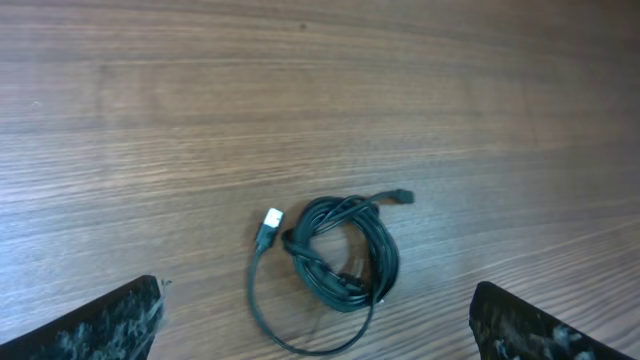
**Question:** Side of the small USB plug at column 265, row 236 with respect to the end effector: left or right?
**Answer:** left

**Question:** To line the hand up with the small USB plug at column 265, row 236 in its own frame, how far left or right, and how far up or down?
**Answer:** left 4.2 cm and down 7.5 cm

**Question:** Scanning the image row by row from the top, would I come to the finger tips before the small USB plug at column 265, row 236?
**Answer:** no

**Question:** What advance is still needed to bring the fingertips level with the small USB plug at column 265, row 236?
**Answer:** approx. 13.4 cm

